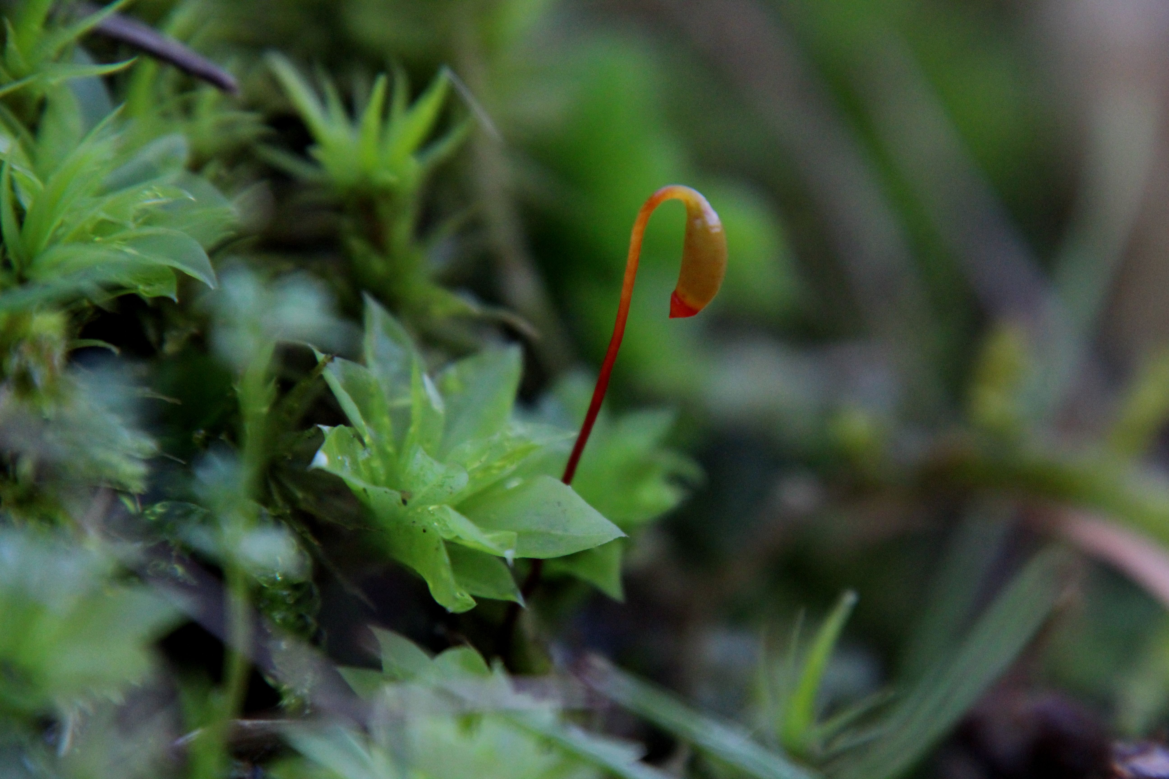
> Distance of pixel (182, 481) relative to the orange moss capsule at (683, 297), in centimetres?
1.7 centimeters
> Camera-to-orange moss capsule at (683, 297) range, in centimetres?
3.9 centimeters
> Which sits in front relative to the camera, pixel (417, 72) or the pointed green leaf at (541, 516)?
the pointed green leaf at (541, 516)
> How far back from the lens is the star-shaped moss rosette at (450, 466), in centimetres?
3.6 centimeters
